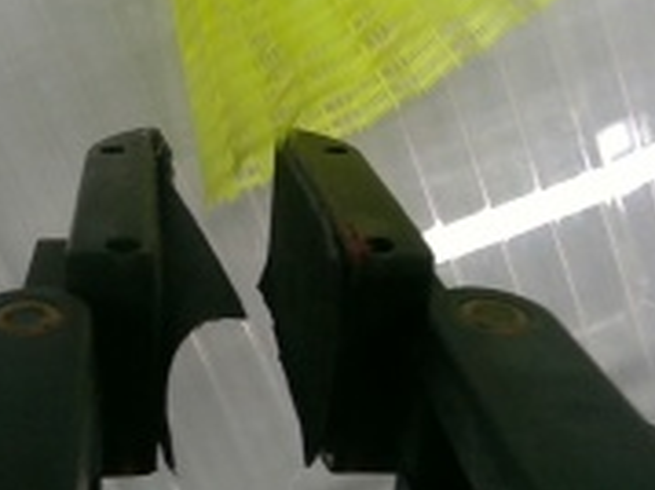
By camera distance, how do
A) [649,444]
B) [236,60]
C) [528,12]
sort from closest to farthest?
[649,444] < [236,60] < [528,12]

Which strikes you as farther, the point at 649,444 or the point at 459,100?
the point at 459,100

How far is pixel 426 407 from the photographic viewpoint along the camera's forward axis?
85 millimetres

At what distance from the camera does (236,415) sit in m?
0.161

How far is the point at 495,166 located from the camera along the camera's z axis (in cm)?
16.3

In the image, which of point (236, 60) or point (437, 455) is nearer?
point (437, 455)

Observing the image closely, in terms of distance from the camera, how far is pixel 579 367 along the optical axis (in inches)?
3.06

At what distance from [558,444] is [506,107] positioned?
4.10 inches

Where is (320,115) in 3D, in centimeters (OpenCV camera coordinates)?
(-0.2, -2.2, 13.9)

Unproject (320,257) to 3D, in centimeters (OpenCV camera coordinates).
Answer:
(-0.1, 0.1, 9.2)

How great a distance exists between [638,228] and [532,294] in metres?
0.025

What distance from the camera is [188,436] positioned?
0.525ft

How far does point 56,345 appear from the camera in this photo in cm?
7.1

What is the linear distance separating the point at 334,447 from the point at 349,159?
38mm

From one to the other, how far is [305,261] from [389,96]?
6.1cm

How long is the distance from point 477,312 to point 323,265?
0.017m

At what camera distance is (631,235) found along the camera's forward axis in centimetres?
17.4

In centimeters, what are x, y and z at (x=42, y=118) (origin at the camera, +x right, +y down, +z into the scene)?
(-5.2, -2.3, 13.9)

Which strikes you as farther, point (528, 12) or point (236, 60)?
point (528, 12)

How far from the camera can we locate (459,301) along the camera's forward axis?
8.8 centimetres

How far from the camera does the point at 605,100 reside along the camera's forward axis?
16.5 cm

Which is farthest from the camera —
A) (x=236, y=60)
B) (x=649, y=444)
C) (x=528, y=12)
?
(x=528, y=12)

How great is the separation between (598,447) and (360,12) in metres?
0.094
